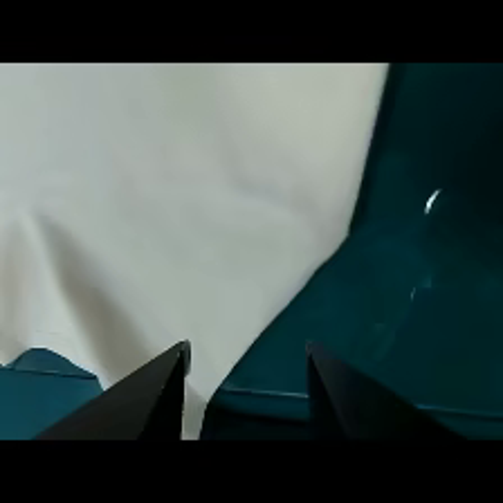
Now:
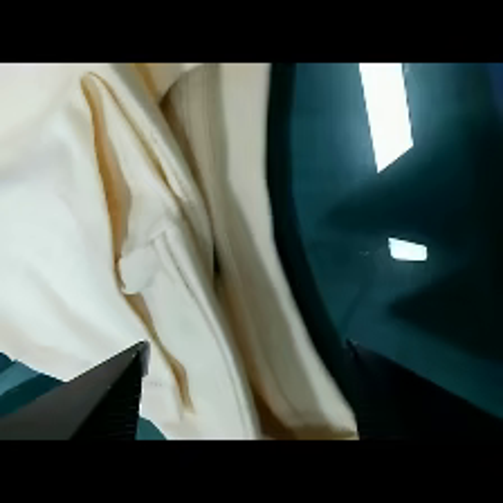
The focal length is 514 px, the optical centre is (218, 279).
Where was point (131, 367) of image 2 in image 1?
on the gripper
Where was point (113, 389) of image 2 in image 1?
on the gripper
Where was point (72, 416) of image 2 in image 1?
on the gripper
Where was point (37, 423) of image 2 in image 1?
on the gripper
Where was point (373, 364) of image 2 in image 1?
on the gripper
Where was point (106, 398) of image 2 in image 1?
on the gripper
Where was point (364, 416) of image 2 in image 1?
on the gripper
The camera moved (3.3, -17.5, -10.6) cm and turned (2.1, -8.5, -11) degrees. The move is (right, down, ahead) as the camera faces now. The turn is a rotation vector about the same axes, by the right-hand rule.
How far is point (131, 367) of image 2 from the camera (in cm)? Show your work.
In image 1: it moves with the camera, so can't triangulate
Estimated depth ~ 14.8 cm
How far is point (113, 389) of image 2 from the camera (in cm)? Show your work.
In image 1: it moves with the camera, so can't triangulate
Estimated depth ~ 13.5 cm
